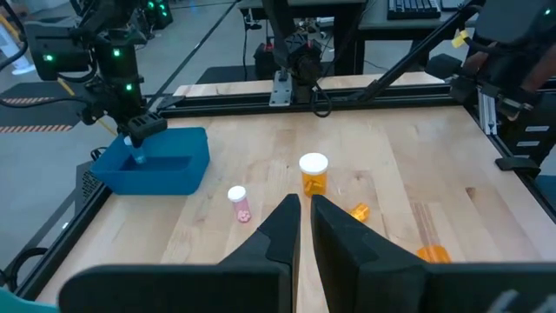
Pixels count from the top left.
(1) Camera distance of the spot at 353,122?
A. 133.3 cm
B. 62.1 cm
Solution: B
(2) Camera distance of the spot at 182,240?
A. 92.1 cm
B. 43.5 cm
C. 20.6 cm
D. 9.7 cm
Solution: B
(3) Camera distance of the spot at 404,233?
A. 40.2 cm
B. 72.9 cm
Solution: A
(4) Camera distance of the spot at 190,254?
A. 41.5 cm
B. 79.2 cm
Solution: A
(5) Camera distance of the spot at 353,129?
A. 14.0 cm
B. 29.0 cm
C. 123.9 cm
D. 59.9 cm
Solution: D
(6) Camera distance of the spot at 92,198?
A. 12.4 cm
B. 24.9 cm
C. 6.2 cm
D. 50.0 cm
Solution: D
